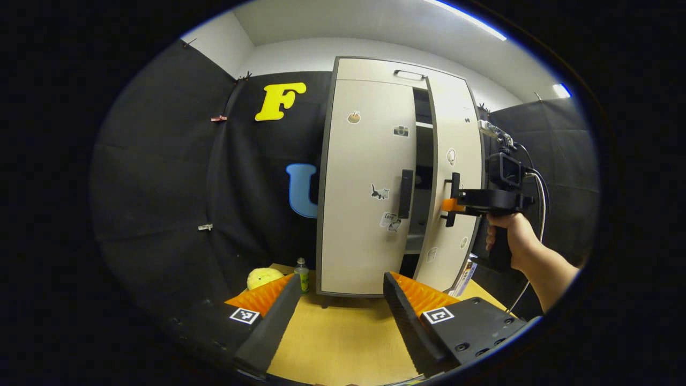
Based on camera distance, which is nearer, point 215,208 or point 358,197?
point 358,197

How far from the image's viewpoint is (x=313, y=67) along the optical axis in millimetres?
828

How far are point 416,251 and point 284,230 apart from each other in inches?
27.56

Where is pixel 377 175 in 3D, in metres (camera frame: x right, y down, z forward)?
(0.098, -0.066, 0.471)

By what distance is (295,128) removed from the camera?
0.848 m

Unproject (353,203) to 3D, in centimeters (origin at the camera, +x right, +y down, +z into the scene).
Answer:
(3.3, 2.5, 48.3)

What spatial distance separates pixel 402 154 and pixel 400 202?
0.520 feet

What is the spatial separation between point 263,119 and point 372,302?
3.975 ft

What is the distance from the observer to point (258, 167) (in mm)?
861

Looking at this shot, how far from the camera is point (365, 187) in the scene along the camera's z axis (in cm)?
47.6

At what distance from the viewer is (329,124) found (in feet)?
1.521

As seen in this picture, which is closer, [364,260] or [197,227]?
[364,260]

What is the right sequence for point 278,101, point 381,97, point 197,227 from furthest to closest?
point 278,101 > point 197,227 > point 381,97

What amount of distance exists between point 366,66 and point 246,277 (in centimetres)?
148.4

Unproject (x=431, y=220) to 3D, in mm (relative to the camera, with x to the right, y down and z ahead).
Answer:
(219, 70, 378)

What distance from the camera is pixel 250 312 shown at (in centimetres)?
6.5

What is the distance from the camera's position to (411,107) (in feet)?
1.454

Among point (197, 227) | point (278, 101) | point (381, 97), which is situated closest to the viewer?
point (381, 97)

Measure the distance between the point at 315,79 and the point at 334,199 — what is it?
2.990 ft

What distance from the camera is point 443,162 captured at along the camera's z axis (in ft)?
1.225

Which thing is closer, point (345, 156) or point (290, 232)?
point (345, 156)

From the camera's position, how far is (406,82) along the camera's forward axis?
0.436 meters

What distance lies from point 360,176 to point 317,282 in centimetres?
43.1
